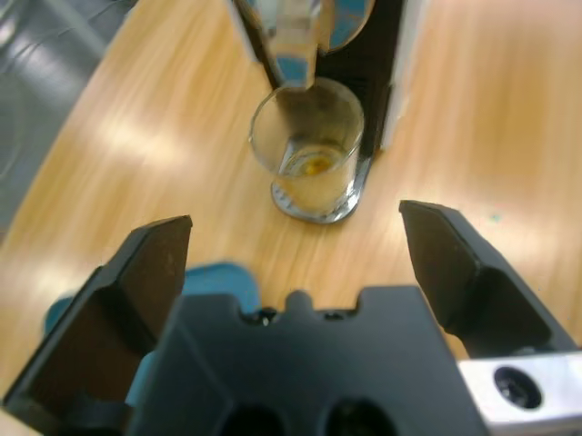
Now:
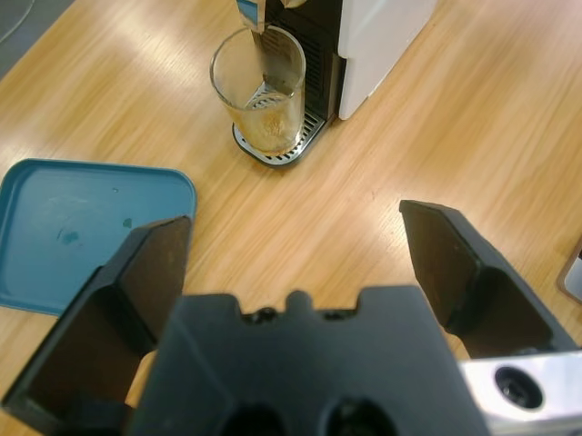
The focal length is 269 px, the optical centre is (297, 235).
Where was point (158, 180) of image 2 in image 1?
[208, 276]
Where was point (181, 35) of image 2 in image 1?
[187, 124]
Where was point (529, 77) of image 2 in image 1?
[556, 45]
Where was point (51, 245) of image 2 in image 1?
hidden
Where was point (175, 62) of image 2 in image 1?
[189, 151]
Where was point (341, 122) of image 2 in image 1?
[382, 153]
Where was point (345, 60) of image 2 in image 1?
[393, 87]
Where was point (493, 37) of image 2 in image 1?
[501, 20]
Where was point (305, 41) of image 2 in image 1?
[346, 82]
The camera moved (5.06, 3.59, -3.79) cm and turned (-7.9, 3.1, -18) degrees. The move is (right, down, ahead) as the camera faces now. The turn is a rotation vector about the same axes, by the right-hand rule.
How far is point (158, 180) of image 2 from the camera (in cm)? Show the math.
Same point in image 1: (208, 276)
Lens distortion: small
Without the rotation = (208, 276) rotated by (7.9, -3.1, 18) degrees = (189, 207)
Disparity in x = 189 - 158 = 31 px
Pixels from centre = 189 - 297 = -108 px
Depth = (focal length · move right - pixels from centre · move ahead) / disparity = (269 · 5.06 - (-108) · (-3.79)) / 31 = (1361.14 - 409.32) / 31 = 951.82 / 31 = 30.7 cm
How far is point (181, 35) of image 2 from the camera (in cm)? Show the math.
Same point in image 1: (187, 124)
Lens distortion: small
Without the rotation = (187, 124) rotated by (7.9, -3.1, 18) degrees = (211, 40)
Disparity in x = 211 - 181 = 30 px
Pixels from centre = 211 - 297 = -86 px
Depth = (focal length · move right - pixels from centre · move ahead) / disparity = (269 · 5.06 - (-86) · (-3.79)) / 30 = (1361.14 - 325.94) / 30 = 1035.2 / 30 = 34.5 cm
